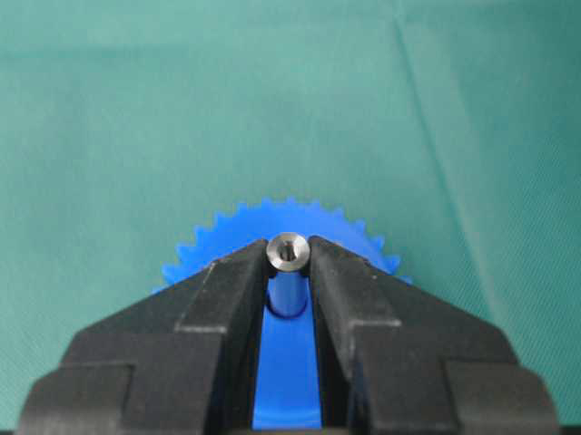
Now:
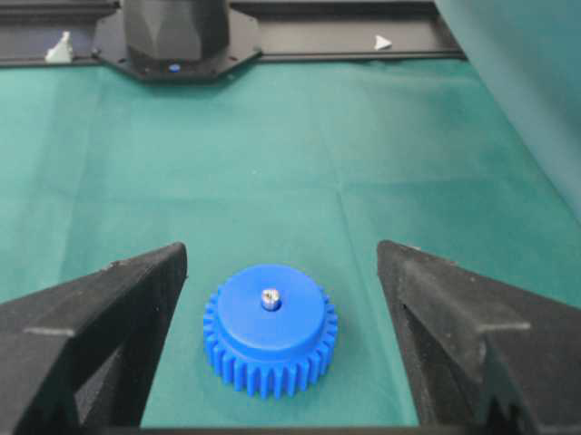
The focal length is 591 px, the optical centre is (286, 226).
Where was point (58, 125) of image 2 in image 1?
out of view
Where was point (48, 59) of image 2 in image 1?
out of view
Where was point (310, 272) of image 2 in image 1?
[354, 192]
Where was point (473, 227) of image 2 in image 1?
out of view
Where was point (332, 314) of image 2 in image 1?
hidden
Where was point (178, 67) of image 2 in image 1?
out of view
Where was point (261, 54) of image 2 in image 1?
out of view
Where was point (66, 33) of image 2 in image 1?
out of view
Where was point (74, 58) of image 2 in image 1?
out of view
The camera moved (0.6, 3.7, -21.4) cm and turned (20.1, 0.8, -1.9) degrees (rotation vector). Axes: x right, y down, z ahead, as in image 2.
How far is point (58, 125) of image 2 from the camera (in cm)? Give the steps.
Same point in image 1: out of view, so can't triangulate
Estimated depth ≈ 56.0 cm
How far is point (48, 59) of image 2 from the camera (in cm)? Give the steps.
Same point in image 1: out of view, so can't triangulate
Estimated depth ≈ 63.1 cm
